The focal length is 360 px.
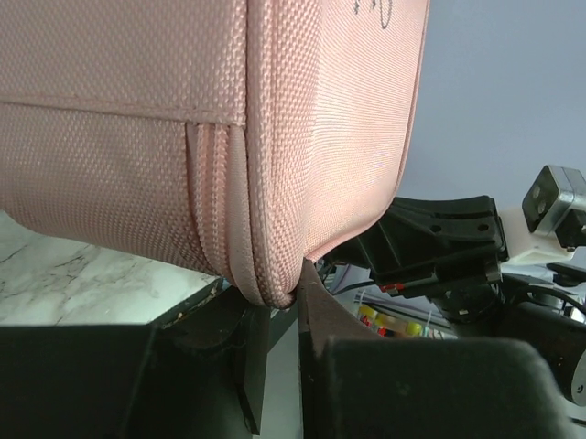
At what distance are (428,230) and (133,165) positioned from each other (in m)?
0.232

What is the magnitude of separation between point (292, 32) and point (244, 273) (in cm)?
5.6

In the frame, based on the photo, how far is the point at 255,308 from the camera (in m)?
0.098

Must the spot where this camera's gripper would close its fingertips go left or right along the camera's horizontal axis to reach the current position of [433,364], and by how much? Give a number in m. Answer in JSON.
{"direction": "right", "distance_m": 0.019}

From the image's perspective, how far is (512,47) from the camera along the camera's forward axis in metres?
0.662

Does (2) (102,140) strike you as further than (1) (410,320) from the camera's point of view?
No

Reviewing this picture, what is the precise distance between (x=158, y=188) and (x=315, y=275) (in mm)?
58

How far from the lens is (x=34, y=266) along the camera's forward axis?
0.511 ft

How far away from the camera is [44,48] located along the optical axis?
0.082m

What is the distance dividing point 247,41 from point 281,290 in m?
0.061

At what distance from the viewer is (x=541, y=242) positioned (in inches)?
10.03

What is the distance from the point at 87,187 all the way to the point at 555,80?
2.669ft

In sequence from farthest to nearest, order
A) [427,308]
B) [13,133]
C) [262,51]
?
[427,308]
[13,133]
[262,51]

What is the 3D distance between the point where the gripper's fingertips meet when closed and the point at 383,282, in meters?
0.170

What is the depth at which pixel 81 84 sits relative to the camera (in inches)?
3.19

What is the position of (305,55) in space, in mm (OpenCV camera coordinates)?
(2, -36, 77)

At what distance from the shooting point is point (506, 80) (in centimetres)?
68.0

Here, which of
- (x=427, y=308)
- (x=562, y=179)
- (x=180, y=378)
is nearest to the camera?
(x=180, y=378)

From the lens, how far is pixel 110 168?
0.279 feet

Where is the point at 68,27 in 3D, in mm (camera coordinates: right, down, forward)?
(-51, -44, 80)

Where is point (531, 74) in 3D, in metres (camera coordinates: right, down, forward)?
(0.442, -0.280, 0.663)

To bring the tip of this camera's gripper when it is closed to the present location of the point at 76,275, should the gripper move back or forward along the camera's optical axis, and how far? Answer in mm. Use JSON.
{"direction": "forward", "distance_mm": 27}

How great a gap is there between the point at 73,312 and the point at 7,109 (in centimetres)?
12.3

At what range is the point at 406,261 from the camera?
0.950 ft

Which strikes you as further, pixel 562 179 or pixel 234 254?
pixel 562 179

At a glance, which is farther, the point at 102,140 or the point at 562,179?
the point at 562,179

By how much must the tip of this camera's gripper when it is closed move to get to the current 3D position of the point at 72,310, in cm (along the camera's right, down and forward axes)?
(-10.6, 2.5, 3.0)
